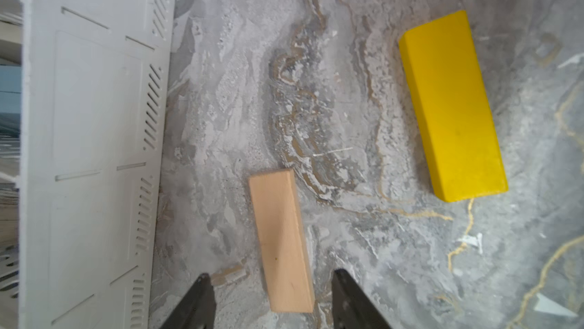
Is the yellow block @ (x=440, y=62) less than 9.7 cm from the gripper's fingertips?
Nope.
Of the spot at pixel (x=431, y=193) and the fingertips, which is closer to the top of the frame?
The spot at pixel (x=431, y=193).
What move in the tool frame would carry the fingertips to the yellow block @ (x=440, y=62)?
Right by 9.0 cm, then up by 7.1 cm, then forward by 6.8 cm.
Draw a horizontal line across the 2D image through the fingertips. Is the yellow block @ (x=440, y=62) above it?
Yep.
